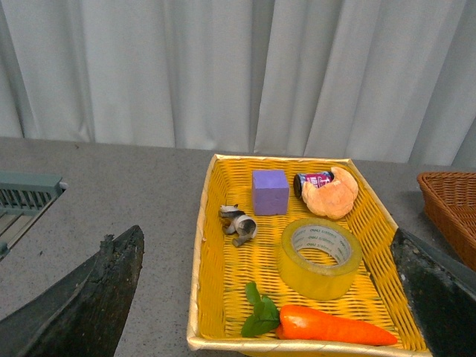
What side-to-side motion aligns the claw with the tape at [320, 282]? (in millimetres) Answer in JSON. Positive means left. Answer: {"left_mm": -93}
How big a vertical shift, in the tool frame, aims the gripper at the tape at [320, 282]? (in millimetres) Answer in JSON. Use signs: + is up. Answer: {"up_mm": -223}
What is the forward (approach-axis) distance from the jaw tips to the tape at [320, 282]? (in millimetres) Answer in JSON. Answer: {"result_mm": 177}
